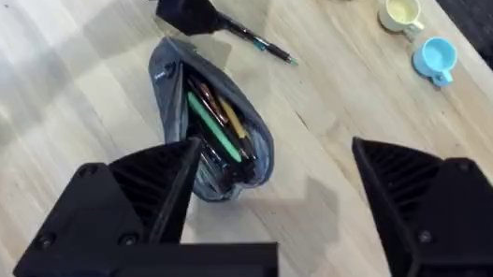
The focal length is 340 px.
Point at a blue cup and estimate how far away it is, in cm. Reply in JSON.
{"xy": [435, 56], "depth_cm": 53.1}
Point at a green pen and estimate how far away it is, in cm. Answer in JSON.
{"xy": [195, 103], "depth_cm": 44.6}
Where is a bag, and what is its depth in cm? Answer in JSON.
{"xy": [176, 60], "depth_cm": 40.9}
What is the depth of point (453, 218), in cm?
11.6
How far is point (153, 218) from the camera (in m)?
0.122
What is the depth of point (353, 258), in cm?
47.7
